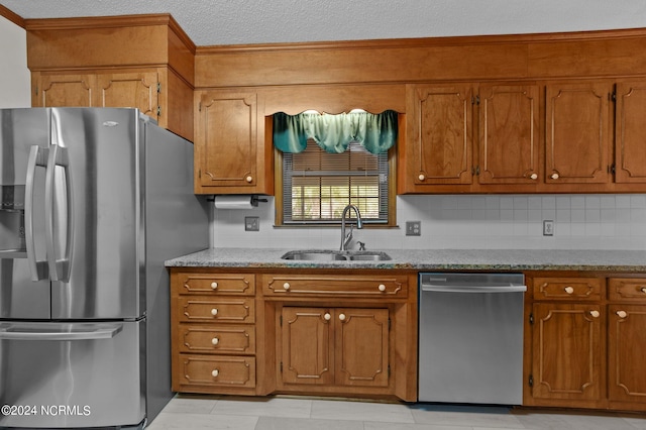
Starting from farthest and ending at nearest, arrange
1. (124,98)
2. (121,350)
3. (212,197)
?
(212,197), (124,98), (121,350)

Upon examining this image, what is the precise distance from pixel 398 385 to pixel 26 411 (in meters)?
2.08

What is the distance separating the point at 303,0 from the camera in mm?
2084

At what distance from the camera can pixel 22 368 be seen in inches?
75.9

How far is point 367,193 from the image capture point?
116 inches

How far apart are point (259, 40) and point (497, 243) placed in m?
2.35

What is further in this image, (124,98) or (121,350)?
(124,98)

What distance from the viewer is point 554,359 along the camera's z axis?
2.13 meters

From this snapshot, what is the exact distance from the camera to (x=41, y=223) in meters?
1.78

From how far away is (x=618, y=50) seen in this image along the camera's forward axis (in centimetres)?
242

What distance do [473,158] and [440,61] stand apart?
0.72m

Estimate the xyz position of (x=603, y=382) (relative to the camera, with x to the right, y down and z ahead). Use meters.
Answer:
(1.65, 0.98, 2.12)

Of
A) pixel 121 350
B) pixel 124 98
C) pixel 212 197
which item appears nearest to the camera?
pixel 121 350

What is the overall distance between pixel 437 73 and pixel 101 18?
87.6 inches

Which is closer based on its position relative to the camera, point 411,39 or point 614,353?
point 614,353

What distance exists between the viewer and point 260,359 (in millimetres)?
2262

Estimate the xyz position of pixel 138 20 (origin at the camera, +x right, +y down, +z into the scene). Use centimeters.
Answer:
(-115, -122, 225)

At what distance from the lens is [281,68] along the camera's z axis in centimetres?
260

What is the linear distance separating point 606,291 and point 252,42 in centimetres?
278

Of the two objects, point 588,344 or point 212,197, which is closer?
point 588,344

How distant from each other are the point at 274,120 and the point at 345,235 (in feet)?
3.55

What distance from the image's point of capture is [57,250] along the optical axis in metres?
1.84

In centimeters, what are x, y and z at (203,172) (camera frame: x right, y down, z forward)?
(-88, -32, 265)
